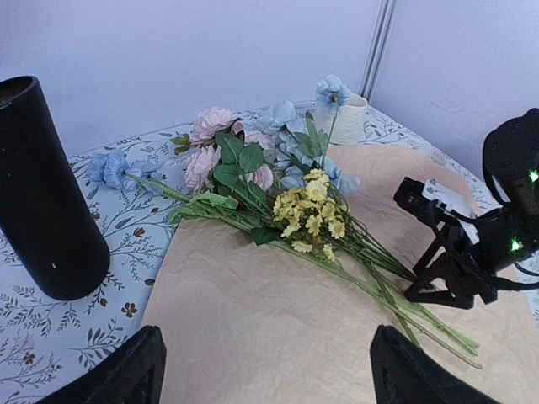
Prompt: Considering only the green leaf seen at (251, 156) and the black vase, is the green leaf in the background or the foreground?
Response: the background

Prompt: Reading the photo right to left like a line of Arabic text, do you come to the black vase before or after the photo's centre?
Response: after

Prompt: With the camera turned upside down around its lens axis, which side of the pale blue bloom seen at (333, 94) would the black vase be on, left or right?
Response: right

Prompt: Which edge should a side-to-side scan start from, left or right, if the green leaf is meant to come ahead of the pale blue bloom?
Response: left

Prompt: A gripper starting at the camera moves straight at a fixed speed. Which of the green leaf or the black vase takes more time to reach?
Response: the green leaf

